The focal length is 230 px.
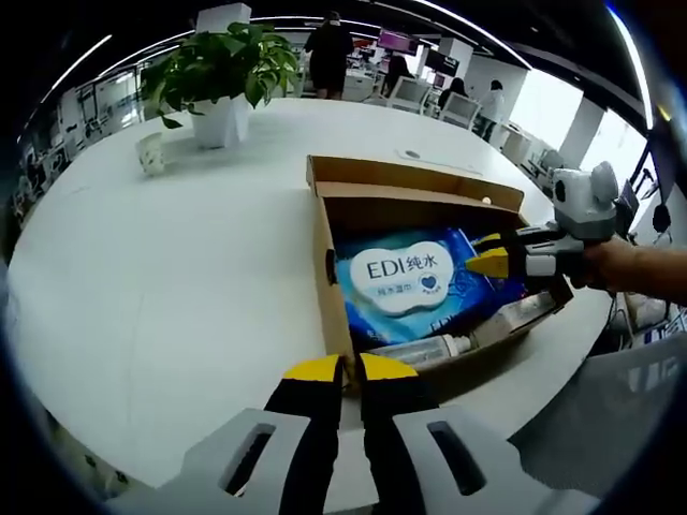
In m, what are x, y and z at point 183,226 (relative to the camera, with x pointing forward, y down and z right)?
(0.263, -0.042, -0.246)

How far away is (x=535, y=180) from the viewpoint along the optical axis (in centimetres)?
327.7

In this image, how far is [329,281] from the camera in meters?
0.169

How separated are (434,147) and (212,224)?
65.3 cm

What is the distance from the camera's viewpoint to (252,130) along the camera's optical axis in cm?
50.9

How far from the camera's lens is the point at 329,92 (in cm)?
226.0

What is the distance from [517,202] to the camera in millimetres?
276

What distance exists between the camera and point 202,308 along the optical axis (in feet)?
0.659

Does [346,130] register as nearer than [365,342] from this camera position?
No

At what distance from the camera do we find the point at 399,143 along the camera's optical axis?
582 mm

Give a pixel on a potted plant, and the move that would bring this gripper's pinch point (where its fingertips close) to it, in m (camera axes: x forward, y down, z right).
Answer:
[220,81], offset (0.149, -0.375, -0.240)

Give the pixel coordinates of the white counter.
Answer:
(150, 279)

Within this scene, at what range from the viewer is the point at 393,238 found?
247 mm

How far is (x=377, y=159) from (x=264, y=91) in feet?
0.931

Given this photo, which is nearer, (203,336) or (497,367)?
(203,336)

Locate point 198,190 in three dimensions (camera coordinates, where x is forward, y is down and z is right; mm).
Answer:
(319, -114, -268)

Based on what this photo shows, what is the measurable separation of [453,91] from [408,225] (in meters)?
3.278

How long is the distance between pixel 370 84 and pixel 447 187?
301.9 centimetres

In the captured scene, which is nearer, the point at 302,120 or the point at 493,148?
the point at 302,120
